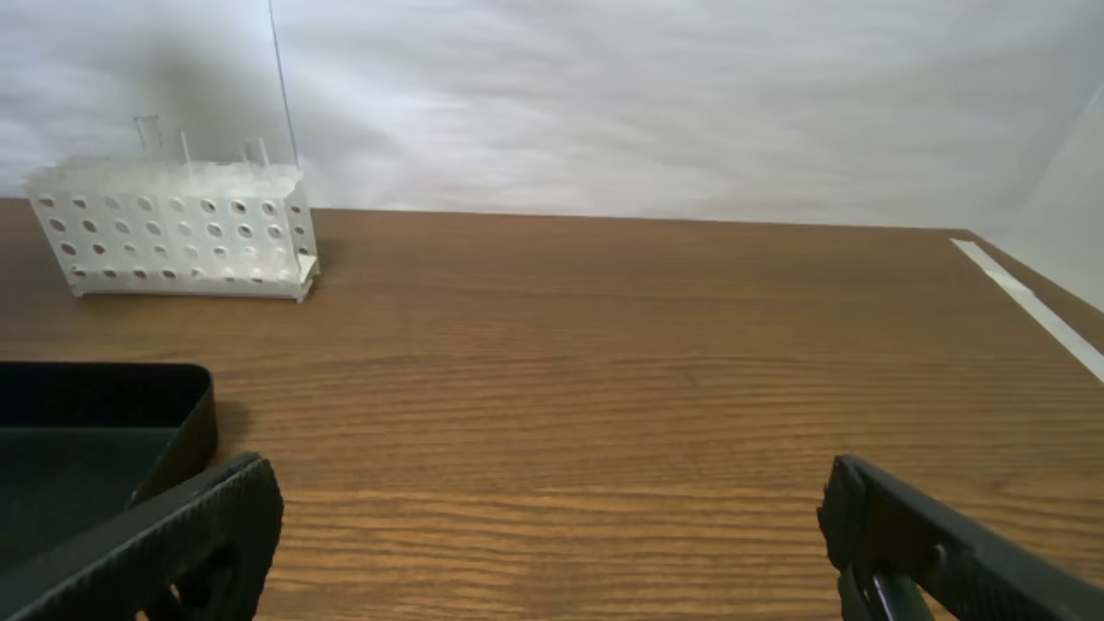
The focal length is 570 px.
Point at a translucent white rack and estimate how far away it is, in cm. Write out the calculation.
Location: (163, 226)
Opposite edges: (172, 163), (173, 293)
Apparent span = √((173 - 172)² + (293 - 163)²) = 130 px
Real span ≈ 9.9 cm
Depth = focal length · real span / apparent span = 570 · 9.9 / 130 = 43.4 cm
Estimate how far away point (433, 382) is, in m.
0.377
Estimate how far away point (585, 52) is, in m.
0.545
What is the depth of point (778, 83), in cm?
57.2
